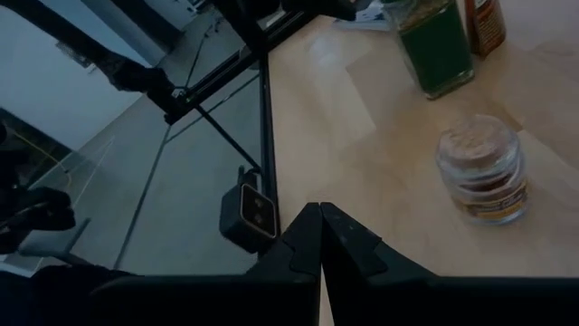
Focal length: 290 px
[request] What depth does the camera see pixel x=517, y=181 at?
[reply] approx. 0.150 m
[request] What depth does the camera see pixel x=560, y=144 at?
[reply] approx. 0.178 m
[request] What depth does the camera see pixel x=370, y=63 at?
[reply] approx. 0.353 m
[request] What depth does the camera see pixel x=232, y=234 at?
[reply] approx. 0.237 m
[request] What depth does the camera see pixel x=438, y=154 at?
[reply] approx. 0.163 m
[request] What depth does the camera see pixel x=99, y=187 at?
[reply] approx. 3.666 m
